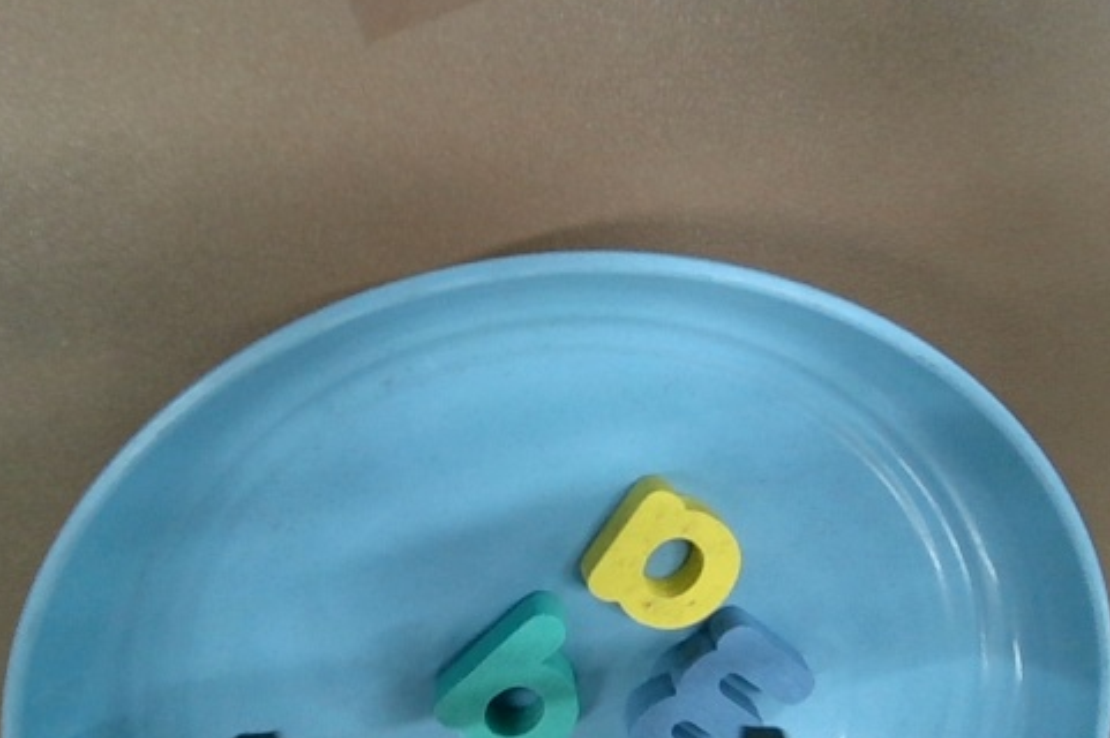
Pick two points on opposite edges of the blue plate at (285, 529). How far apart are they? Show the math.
Physical size ≈ 18.0 cm
Edges: (24, 608), (1108, 608)
Size in pixels = 1108 - 24 = 1084 px
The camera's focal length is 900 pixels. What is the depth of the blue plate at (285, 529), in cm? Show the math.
Distance from the camera = focal length × physical size / size in pixels = 900 × 18.0 / 1084 = 14.9 cm
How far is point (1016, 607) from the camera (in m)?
0.17
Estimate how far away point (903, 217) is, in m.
0.15
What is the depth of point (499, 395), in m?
0.15
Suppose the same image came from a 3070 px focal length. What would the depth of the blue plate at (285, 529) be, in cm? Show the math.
Distance from the camera = focal length × physical size / size in pixels = 3070 × 18.0 / 1084 = 51.0 cm
